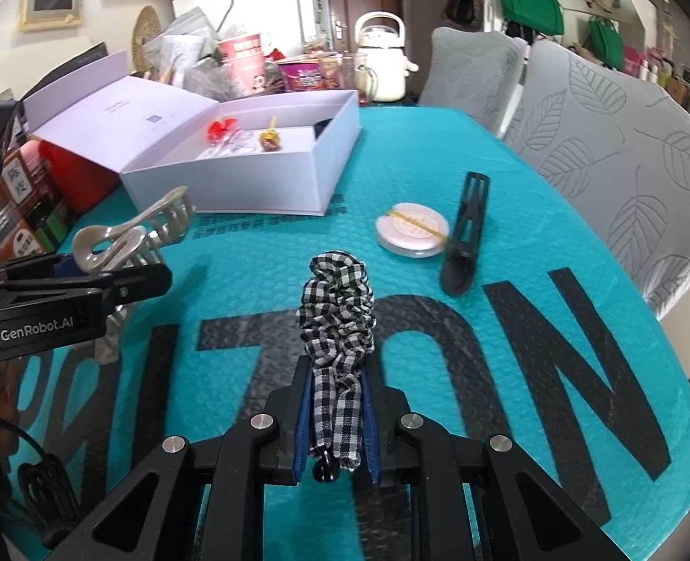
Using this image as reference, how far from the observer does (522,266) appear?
0.617 feet

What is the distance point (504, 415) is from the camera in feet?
0.403

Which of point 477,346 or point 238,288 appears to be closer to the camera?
point 477,346

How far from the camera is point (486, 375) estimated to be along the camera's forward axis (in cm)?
14.0

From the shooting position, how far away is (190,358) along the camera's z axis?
6.07 inches

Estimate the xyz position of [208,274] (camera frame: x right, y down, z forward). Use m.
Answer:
(-0.102, -0.005, 0.201)

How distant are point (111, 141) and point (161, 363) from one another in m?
0.295

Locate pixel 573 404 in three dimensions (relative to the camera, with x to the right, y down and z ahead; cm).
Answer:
(12.9, 6.8, 11.7)

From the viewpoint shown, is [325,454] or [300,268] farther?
[300,268]

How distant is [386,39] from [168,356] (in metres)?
0.586

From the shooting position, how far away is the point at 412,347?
15.5 cm

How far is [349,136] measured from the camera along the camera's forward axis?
1.008ft

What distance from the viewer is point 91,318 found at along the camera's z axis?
0.080 meters

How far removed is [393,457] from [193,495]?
0.176ft

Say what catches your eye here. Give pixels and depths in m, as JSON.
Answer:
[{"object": "checked scrunchie", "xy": [337, 314], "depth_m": 0.120}]

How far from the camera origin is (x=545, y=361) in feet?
0.456

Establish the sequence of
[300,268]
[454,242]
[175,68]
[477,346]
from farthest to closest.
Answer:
[175,68], [300,268], [454,242], [477,346]

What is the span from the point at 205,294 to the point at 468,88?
30.85 inches
